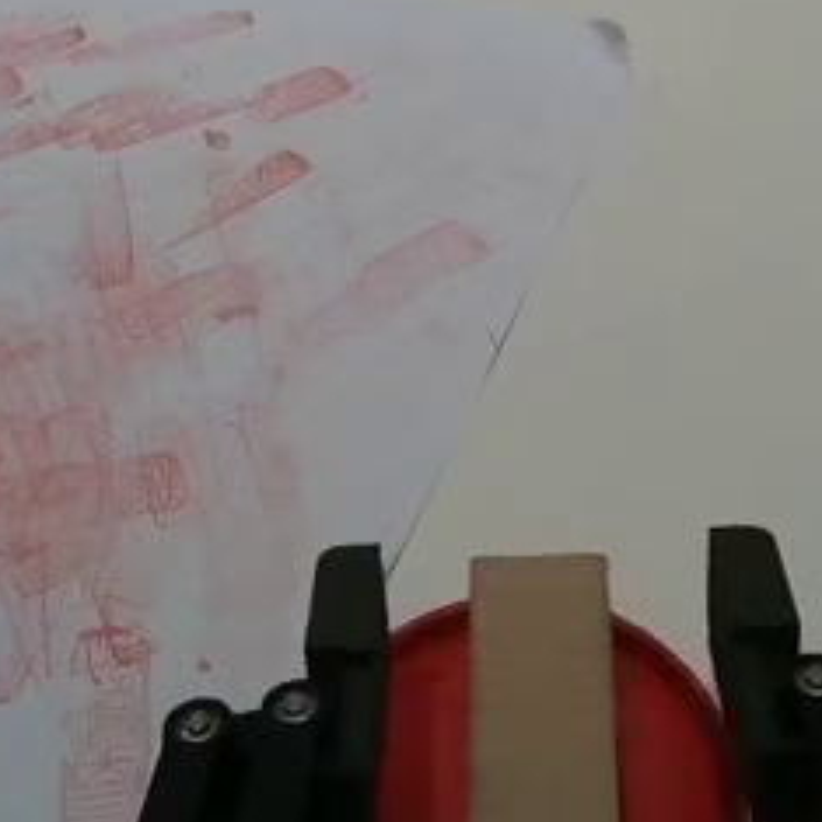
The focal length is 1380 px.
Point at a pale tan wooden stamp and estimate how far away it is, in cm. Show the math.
Pixel: (540, 711)
Edges: (473, 715), (613, 715)
Size in the image = 613 − 473 = 140 px
True size ≈ 1.6 cm
Depth = focal length × true size / size in the image = 1380 × 1.6 / 140 = 15.8 cm
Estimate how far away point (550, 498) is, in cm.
23.7
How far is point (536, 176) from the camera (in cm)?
28.0
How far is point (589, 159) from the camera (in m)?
0.282
